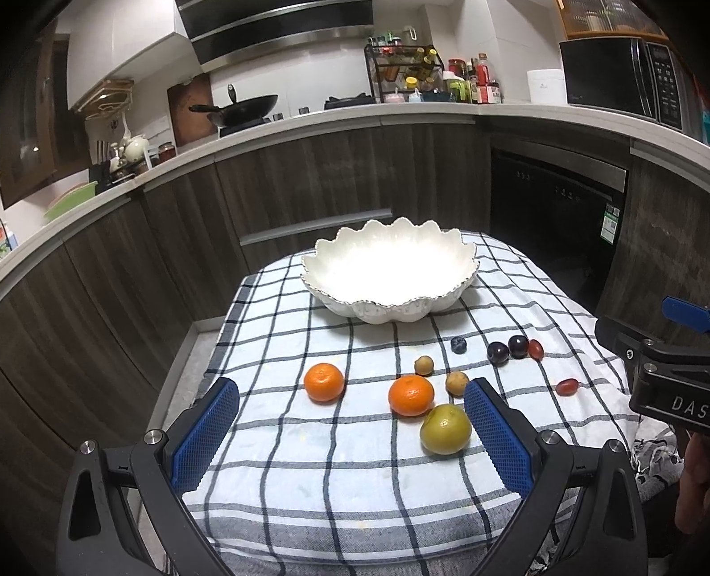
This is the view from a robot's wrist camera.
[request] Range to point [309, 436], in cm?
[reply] 25.2 centimeters.
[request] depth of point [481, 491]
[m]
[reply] 0.172 meters.
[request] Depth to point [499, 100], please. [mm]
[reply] 784 millimeters.
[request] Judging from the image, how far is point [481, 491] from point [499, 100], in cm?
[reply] 120.3 centimeters.
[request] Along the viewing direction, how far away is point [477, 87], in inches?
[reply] 31.4 inches.
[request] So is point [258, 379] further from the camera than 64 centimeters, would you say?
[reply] Nope.
